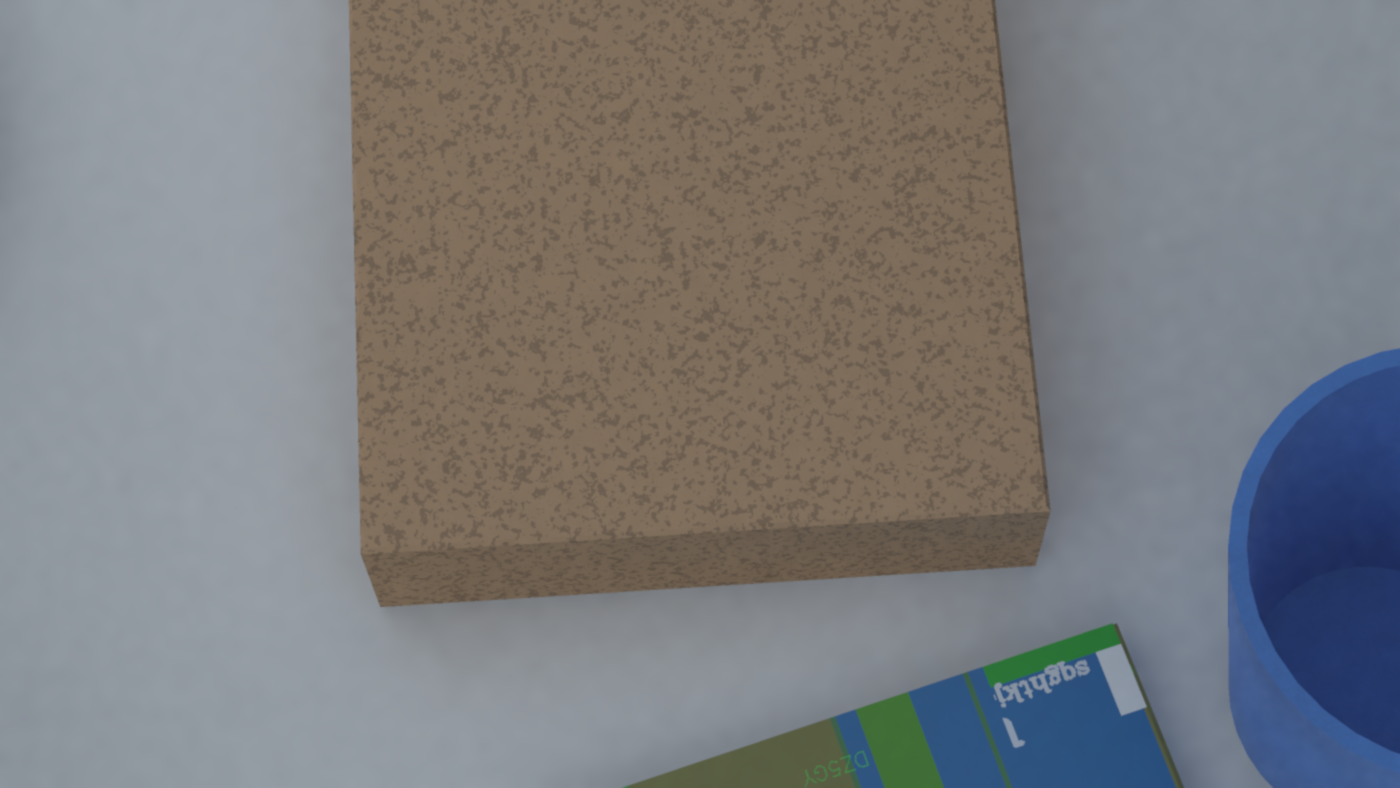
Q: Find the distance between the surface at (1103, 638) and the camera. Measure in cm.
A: 56.7cm
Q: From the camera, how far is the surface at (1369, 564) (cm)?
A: 57.7cm
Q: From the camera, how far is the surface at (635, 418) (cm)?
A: 56.0cm
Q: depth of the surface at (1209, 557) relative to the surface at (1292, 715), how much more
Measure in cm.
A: 8.4cm
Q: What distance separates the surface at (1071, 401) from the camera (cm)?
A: 59.5cm
